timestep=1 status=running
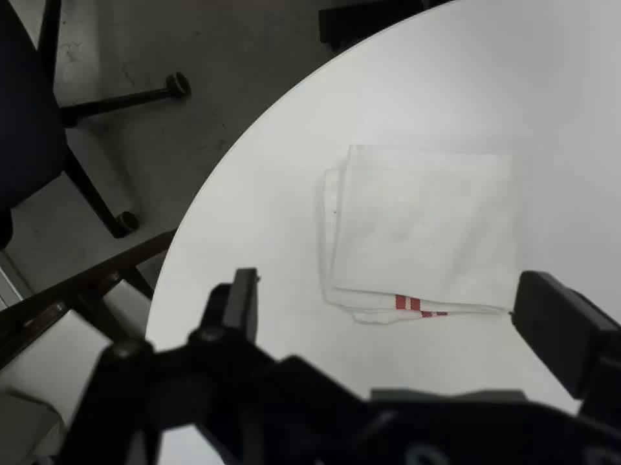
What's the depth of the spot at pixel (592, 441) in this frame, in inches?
3.1

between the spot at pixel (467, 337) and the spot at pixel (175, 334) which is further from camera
spot at pixel (175, 334)

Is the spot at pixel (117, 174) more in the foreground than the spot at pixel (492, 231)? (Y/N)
N

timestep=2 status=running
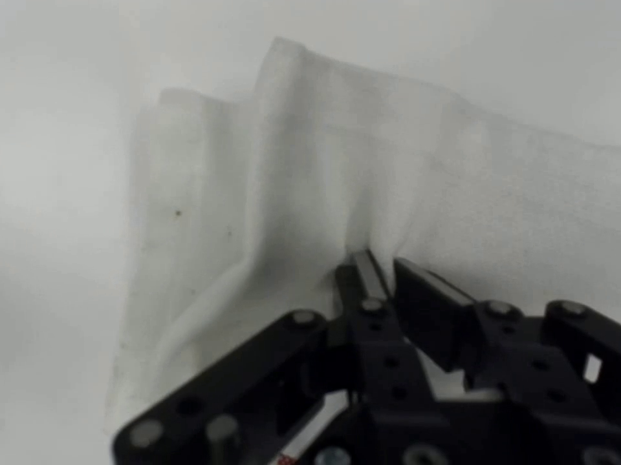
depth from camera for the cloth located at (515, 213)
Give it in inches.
6.4

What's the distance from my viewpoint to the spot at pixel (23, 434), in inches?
8.0

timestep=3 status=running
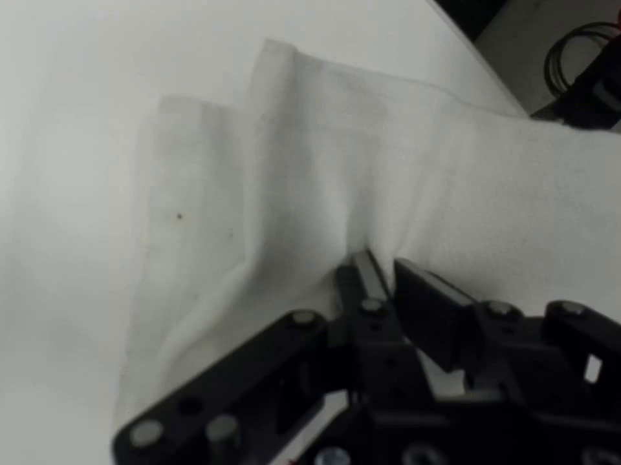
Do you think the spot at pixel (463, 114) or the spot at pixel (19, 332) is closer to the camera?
spot at pixel (463, 114)

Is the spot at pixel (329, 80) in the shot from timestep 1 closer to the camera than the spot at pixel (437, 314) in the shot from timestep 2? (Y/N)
N

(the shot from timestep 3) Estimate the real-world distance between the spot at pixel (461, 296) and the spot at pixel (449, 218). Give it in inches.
1.5

